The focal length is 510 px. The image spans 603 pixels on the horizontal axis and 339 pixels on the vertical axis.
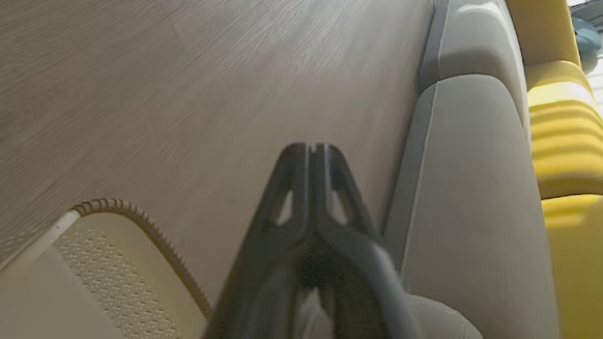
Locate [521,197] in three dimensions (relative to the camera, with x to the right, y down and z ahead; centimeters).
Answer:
(57.1, 7.3, 131.6)

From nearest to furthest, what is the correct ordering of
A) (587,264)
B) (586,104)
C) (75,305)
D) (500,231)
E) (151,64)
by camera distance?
1. (75,305)
2. (151,64)
3. (500,231)
4. (587,264)
5. (586,104)

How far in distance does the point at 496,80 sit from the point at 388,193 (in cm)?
65.7

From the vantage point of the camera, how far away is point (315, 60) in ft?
4.038

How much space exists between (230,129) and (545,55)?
8.739 ft

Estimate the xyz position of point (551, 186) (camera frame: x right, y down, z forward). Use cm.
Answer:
(103.3, 7.0, 207.9)

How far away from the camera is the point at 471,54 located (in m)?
1.935

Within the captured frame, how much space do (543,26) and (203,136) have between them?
8.900ft

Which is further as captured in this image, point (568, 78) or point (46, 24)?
point (568, 78)

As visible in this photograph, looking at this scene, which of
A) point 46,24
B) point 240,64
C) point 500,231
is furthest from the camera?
point 500,231

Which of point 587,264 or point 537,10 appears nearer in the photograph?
point 587,264

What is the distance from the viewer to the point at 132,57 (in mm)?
696

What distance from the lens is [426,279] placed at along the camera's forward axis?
1.095 m

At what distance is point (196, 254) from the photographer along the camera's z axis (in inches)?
29.44

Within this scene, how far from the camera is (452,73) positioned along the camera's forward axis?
1.960 metres

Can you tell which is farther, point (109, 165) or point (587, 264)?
point (587, 264)

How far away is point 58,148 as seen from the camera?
0.579 meters

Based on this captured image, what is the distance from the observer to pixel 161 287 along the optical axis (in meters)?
0.510

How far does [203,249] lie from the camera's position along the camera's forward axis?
2.516 ft

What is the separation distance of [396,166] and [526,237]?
48.9 centimetres

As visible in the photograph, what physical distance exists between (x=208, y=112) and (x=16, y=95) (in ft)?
1.050

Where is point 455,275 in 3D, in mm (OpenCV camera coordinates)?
(317, 217, 1073)

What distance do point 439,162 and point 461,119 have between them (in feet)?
0.763
